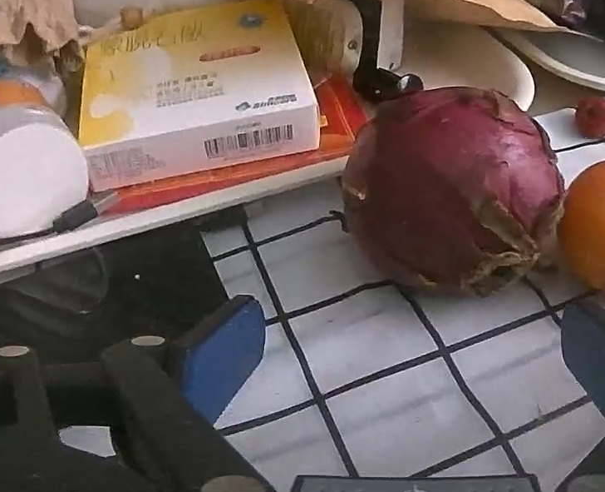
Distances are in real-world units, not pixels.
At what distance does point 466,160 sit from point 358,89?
144 millimetres

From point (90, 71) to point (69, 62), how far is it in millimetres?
14

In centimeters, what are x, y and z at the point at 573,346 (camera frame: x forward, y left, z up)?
(13.1, -6.1, -2.4)

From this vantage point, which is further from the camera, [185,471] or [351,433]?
[351,433]

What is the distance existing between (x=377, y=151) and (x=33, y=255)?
0.144 meters

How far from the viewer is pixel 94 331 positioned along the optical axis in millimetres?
219

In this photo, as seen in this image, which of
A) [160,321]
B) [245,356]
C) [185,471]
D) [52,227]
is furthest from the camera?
[52,227]

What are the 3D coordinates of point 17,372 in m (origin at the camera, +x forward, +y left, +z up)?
(0.092, 0.047, -0.021)

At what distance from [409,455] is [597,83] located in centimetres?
22.9

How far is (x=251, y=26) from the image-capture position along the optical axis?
1.011 feet

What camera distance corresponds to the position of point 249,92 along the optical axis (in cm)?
27.4

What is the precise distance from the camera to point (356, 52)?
32.3 centimetres

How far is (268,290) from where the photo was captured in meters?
0.240

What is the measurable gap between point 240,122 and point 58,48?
98mm

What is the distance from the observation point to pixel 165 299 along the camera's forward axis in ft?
0.751

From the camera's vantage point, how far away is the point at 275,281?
0.242m

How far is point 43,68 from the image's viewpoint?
27.2 cm

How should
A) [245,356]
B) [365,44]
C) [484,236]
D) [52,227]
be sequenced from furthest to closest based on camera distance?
[365,44] > [52,227] > [484,236] > [245,356]

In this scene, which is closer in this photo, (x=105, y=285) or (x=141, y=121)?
(x=105, y=285)

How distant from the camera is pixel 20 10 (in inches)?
9.40

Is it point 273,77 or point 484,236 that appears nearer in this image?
point 484,236

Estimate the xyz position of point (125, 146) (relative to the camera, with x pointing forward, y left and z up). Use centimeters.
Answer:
(26.0, 7.8, 4.1)

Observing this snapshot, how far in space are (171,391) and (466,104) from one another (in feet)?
0.477
